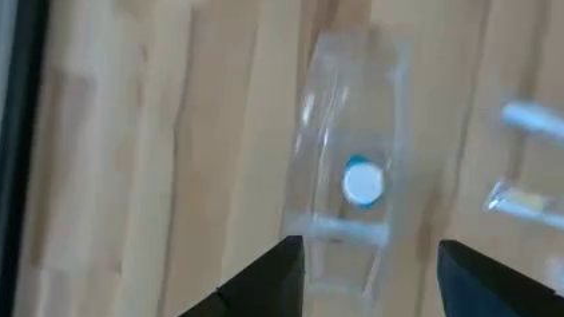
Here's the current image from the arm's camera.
Input: Quick one: depth of the spot at (199, 55)?
Output: 369 millimetres
Input: Seen from the camera, which is farther off, the spot at (530, 116) or the spot at (37, 243)?
Output: The spot at (37, 243)
Input: How far away from the viewer does the spot at (490, 172) sit?
Output: 312 millimetres
